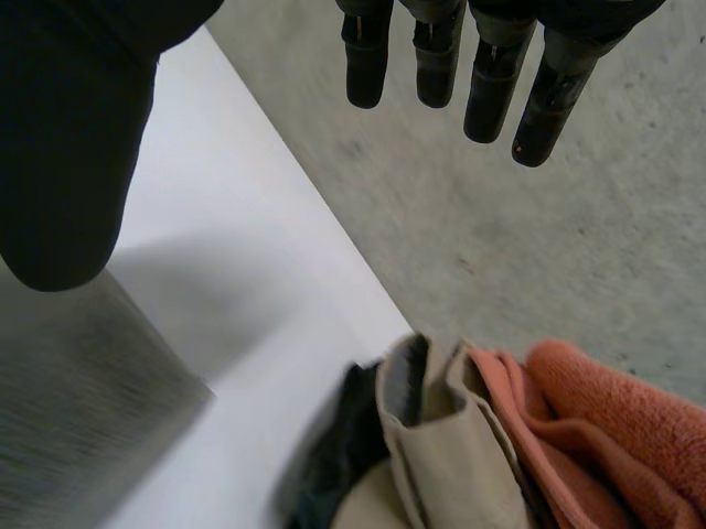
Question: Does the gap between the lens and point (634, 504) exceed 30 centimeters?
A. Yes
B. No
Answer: B. No

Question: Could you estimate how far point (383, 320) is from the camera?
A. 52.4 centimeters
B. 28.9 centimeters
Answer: A. 52.4 centimeters

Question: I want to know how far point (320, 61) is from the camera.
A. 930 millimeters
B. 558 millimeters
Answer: B. 558 millimeters

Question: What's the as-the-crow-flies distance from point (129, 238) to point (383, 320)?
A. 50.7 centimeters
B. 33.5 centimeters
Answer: B. 33.5 centimeters

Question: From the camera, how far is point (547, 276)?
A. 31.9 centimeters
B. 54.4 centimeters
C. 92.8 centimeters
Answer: B. 54.4 centimeters

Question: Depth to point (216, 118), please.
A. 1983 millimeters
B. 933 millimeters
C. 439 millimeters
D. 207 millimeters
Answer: C. 439 millimeters

